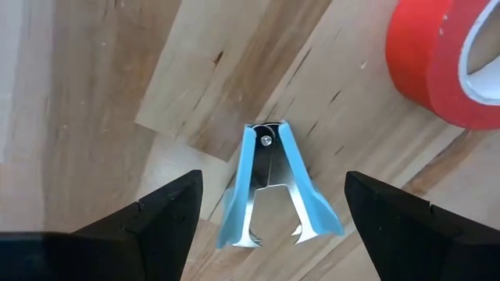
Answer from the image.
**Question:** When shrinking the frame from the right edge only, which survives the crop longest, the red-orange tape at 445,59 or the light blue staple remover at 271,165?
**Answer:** The light blue staple remover.

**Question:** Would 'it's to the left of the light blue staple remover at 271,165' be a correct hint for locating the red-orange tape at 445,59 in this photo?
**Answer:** No.

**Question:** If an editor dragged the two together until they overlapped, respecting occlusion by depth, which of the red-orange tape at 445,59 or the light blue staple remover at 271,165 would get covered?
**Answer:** The light blue staple remover.

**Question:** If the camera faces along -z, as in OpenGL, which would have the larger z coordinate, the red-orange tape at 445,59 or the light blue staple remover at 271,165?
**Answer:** The red-orange tape.

